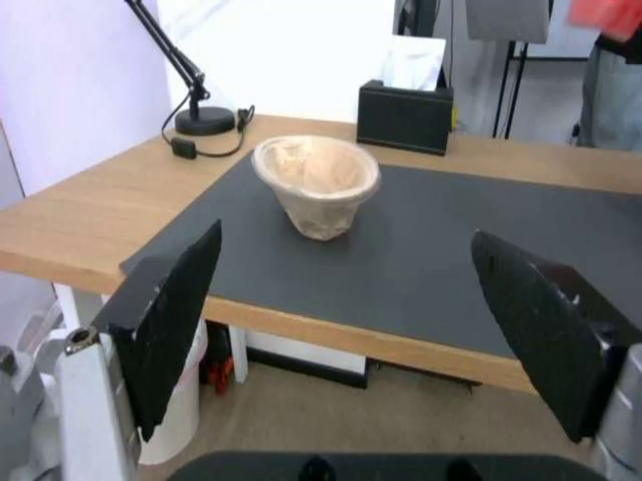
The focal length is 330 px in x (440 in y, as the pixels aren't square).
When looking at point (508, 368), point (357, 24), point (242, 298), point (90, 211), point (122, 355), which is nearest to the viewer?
point (122, 355)

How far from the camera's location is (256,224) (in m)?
0.457

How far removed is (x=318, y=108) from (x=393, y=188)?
0.431 m

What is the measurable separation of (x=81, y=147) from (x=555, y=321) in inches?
43.93

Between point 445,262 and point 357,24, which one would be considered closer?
point 445,262

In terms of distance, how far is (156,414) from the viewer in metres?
0.090

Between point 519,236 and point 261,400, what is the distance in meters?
1.034

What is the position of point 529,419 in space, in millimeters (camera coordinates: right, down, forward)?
(779, 498, 1206)

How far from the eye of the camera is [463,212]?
49.6 cm

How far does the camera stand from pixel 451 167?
64.1 centimetres

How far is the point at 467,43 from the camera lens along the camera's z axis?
8.790 feet

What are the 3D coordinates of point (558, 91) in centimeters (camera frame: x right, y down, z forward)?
(183.5, -88.4, 250.2)

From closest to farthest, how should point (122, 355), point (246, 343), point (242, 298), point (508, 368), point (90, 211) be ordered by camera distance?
point (122, 355) < point (508, 368) < point (242, 298) < point (90, 211) < point (246, 343)

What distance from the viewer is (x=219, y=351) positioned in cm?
126.6

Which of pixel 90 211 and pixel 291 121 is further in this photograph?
pixel 291 121

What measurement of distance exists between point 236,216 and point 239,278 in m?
0.122

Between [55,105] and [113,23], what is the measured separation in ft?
0.728

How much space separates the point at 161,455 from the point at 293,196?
988mm

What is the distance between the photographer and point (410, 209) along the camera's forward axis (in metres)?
0.496

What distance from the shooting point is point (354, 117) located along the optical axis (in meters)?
0.890

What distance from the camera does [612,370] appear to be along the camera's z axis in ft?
0.241

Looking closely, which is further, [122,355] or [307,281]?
[307,281]

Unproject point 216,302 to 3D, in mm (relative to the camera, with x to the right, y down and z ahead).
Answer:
(-114, 48, 349)
